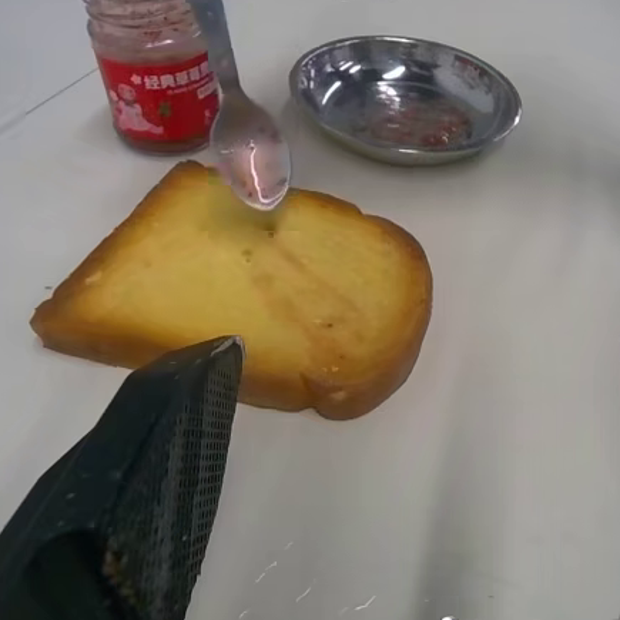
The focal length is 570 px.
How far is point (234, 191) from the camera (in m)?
0.24
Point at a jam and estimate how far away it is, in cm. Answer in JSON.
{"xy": [260, 173], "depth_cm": 23.6}
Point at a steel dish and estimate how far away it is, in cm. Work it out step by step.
Position in the image: (405, 91)
Edge pixels: (294, 101), (519, 101)
Size in the image = 519 - 294 = 225 px
Physical size ≈ 13.5 cm
Distance from the camera = focal length * physical size / size in the image = 570 * 13.5 / 225 = 34.2 cm
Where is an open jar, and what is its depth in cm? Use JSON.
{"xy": [151, 59], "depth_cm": 26.7}
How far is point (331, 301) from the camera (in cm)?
22.1
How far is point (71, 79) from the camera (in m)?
0.35
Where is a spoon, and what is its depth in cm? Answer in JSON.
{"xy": [238, 131], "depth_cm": 23.5}
